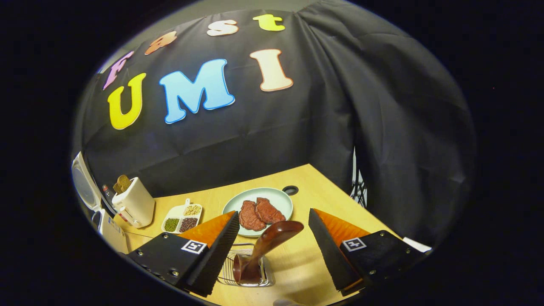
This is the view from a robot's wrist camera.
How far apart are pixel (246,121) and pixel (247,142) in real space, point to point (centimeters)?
10.8 centimeters
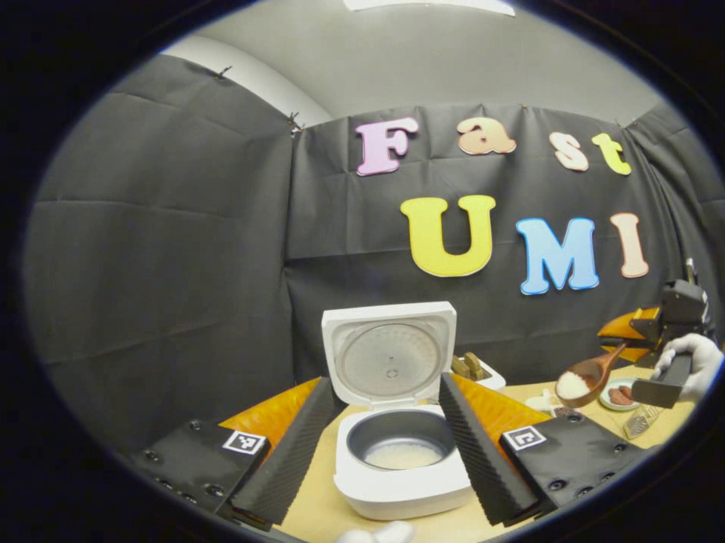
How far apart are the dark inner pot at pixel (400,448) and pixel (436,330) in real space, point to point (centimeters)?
36.3 centimeters
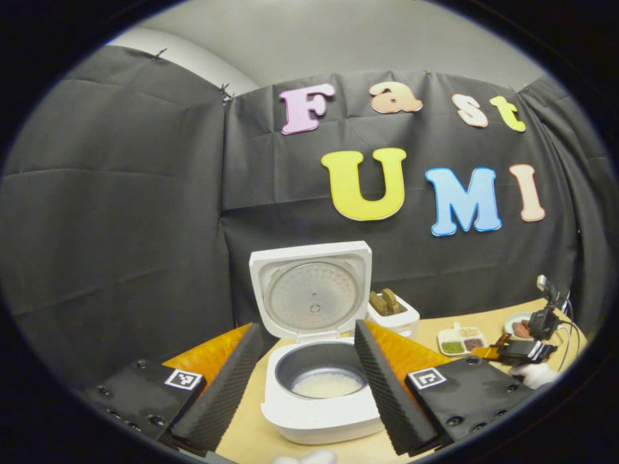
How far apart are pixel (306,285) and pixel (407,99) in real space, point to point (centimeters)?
104.2 centimeters
